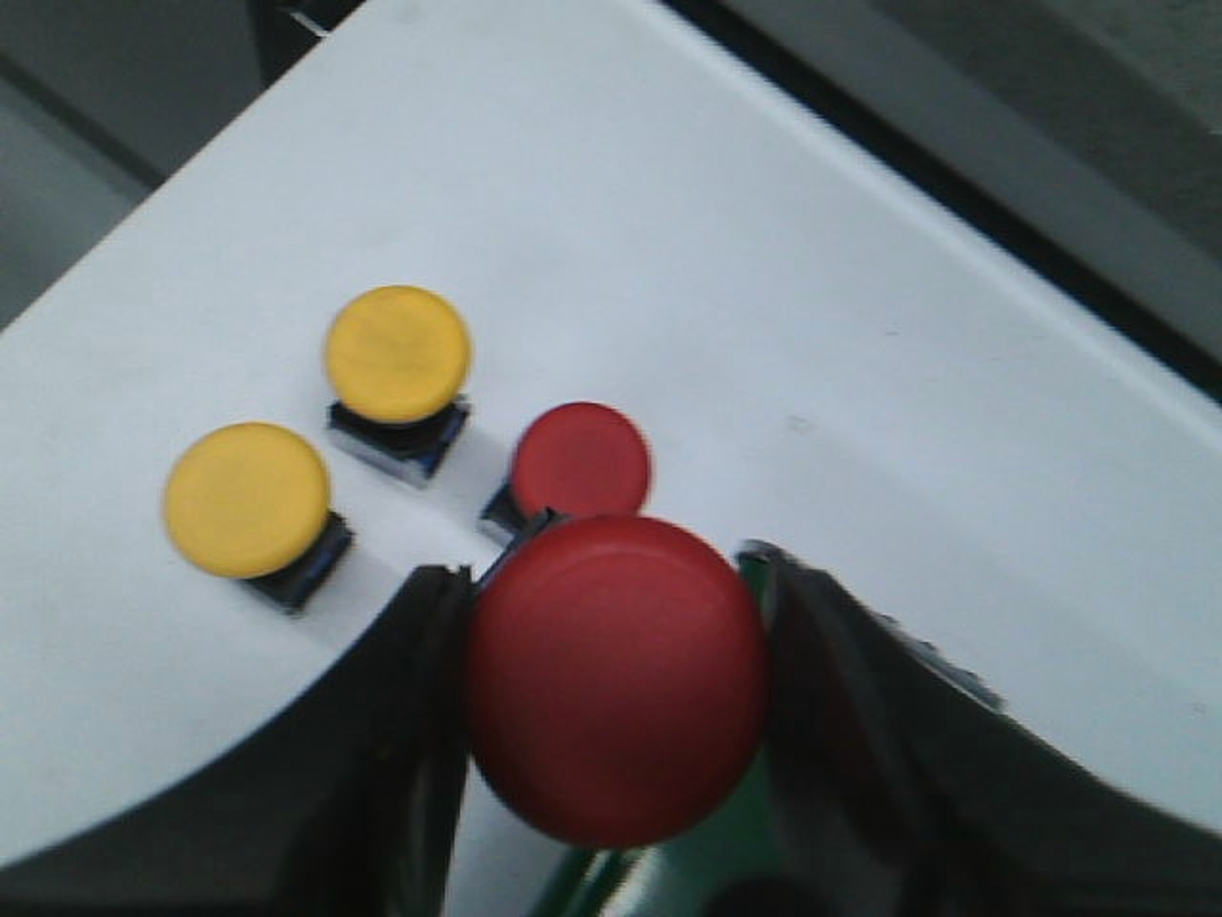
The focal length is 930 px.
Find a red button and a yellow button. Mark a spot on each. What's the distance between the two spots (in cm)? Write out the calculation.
Red button: at (617, 663), depth ≈ 10.9 cm
Yellow button: at (249, 491), depth ≈ 22.8 cm
Gap across the image ≈ 8.9 cm
Depth gap = 22.8 − 10.9 = 11.9 cm
Straight-line distance = √(gap across the image² + depth gap²) = √(8.9² + 11.9²) = 14.9 cm
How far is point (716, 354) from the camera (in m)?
0.349
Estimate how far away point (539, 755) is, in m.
0.106
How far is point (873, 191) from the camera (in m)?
0.384
